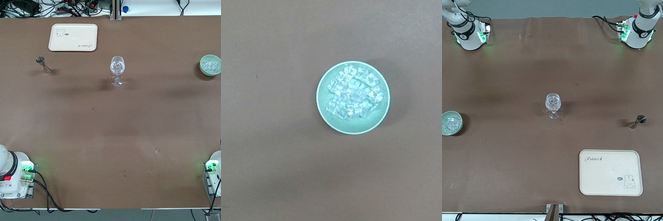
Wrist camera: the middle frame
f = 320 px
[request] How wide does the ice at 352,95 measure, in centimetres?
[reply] 9.8 centimetres.
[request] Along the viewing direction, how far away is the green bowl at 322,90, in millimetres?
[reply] 588 millimetres.
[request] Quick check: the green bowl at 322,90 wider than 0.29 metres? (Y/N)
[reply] N.
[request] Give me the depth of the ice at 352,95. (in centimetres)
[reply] 59.9 centimetres.
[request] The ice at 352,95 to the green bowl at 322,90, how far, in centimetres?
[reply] 5.6 centimetres.
